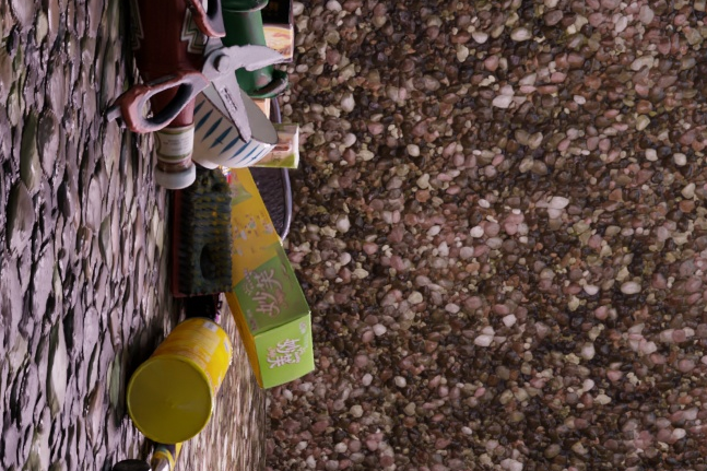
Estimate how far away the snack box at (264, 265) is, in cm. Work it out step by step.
Opposite edges: (231, 170), (309, 372)
True span across the view ≈ 24.7 cm
Span in pixels = √((309 - 231)² + (372 - 170)²) = 217 px
Focal length ≈ 1000 px
Depth = focal length · true span / span in pixels = 1000 · 24.7 / 217 = 113.8 cm
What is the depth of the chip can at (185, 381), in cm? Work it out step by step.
Opposite edges: (228, 335), (140, 431)
True span across the view ≈ 11.7 cm
Span in pixels = √((228 - 140)² + (431 - 335)²) = 130 px
Depth = focal length · true span / span in pixels = 1000 · 11.7 / 130 = 90.0 cm
